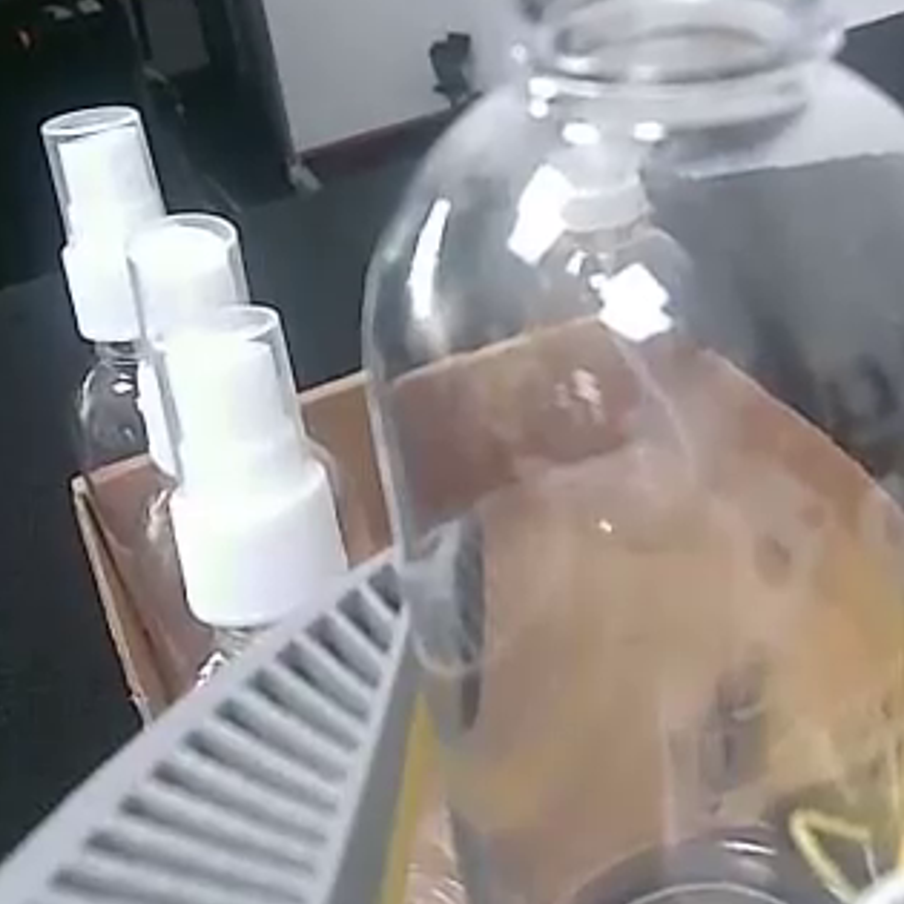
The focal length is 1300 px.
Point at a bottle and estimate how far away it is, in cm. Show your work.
Location: (251, 509)
Edge pixels: (169, 501), (324, 470)
Apparent size = sqrt((324 - 169)**2 + (501 - 470)**2) = 158 px
Actual size ~ 2.3 cm
Depth = focal length * actual size / apparent size = 1300 * 2.3 / 158 = 18.9 cm
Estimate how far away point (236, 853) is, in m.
0.09
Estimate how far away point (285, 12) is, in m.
1.65
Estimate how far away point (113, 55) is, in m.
1.65
